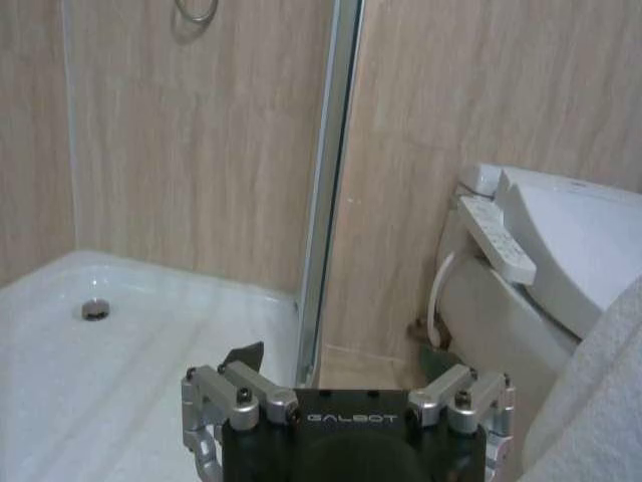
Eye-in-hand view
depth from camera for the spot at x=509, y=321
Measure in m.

0.688 m

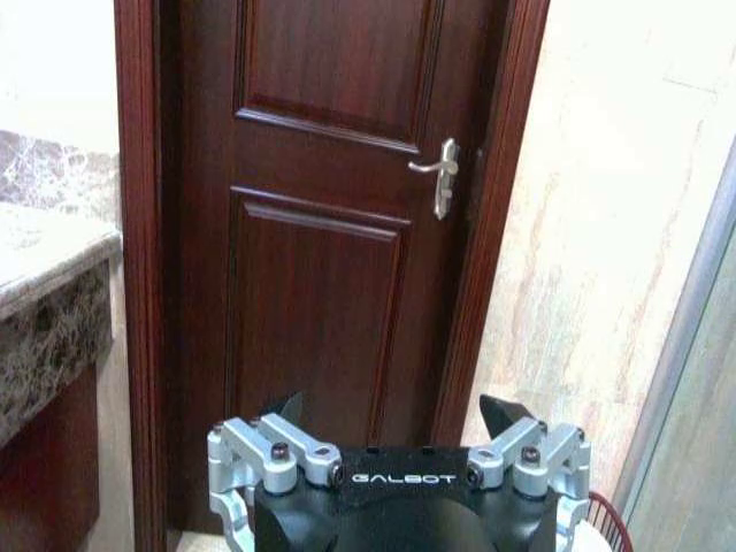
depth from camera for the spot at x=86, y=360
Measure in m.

0.828 m

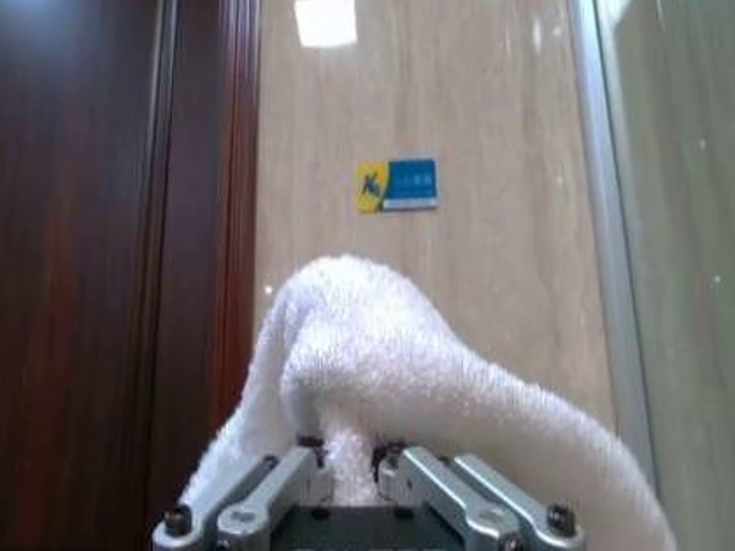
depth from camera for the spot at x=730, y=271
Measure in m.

0.866 m

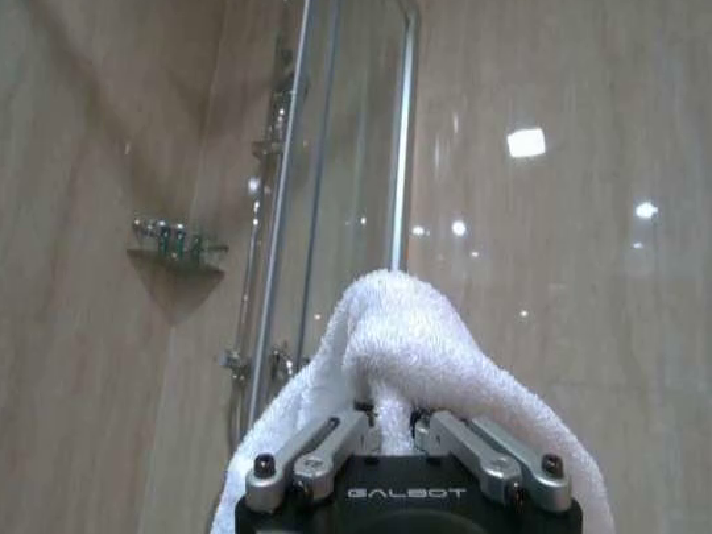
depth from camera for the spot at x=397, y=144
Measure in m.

1.225 m

